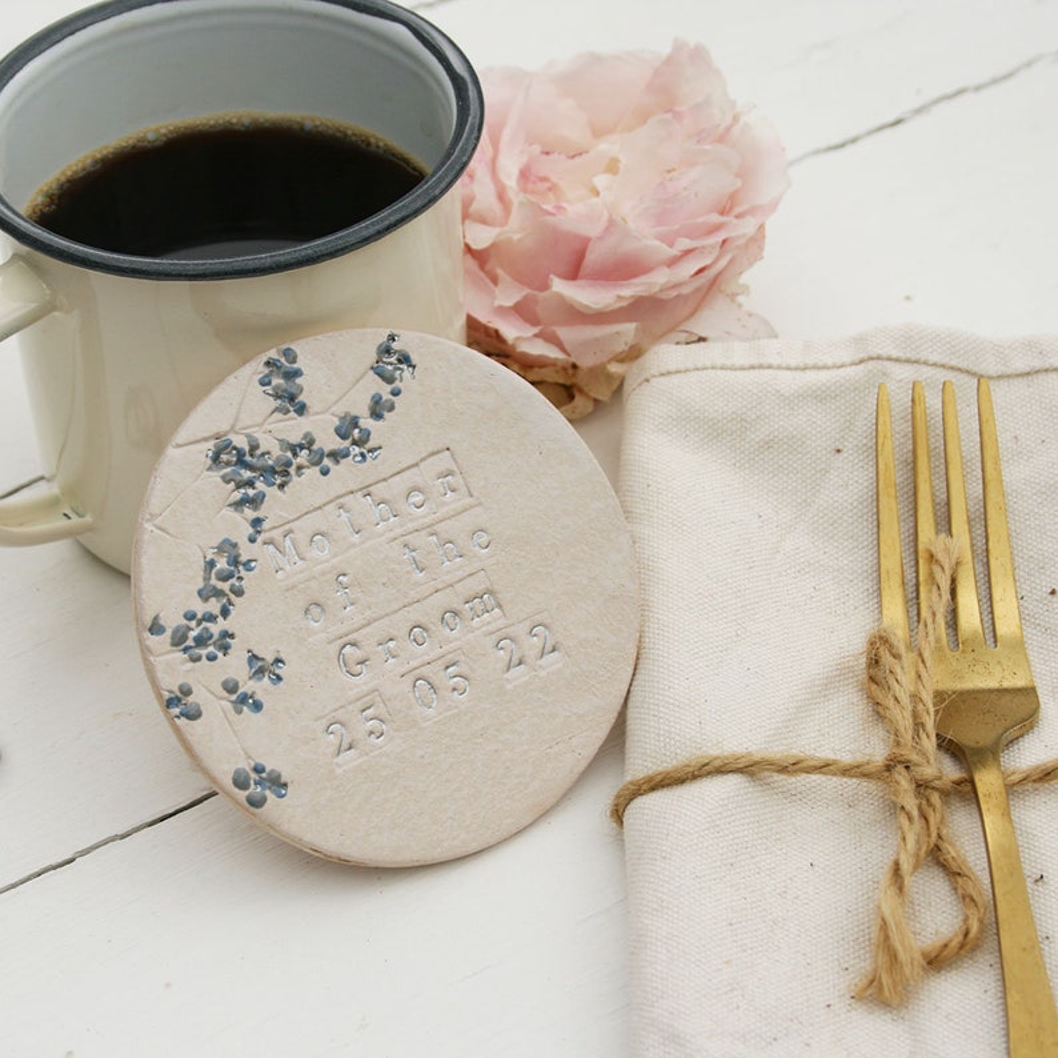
Depth to the pink peony flower at (x=612, y=215), please.
A: 27.6 cm
B: 75.6 cm
C: 45.7 cm

C

The pink peony flower at (x=612, y=215): how wide?
A: 11.5 cm
B: 7.7 cm

B

Quick check: width of the round ceramic coaster at (x=385, y=598)?
A: 6.1 cm
B: 9.6 cm

B

